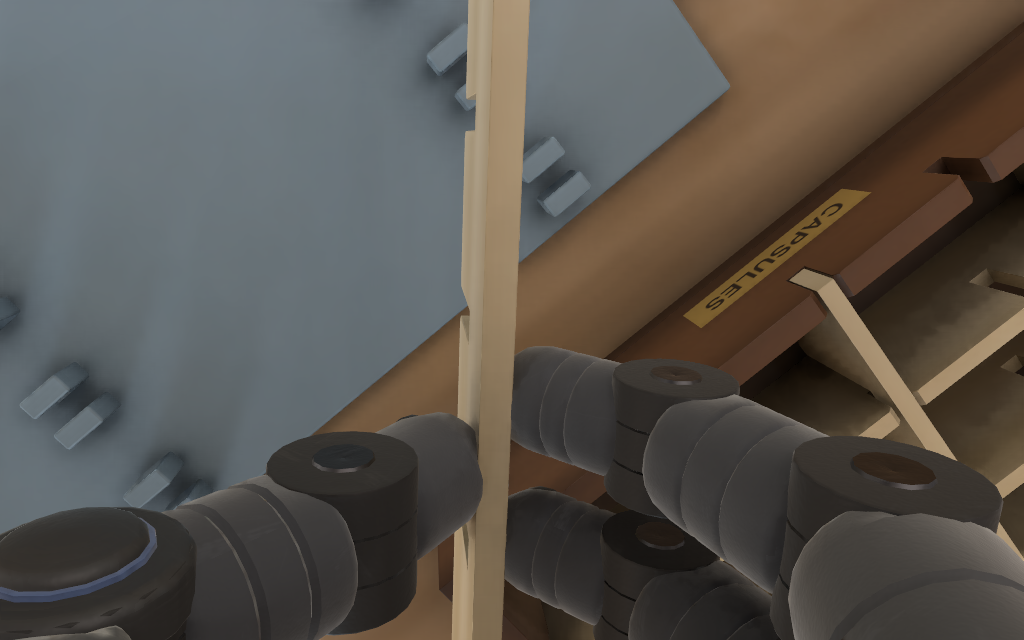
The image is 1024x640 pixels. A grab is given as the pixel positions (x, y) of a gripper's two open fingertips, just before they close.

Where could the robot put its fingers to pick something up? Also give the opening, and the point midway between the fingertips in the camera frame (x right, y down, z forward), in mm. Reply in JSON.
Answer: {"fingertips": [[531, 157], [586, 223]], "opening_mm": 30, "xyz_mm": [16, -44, 256]}

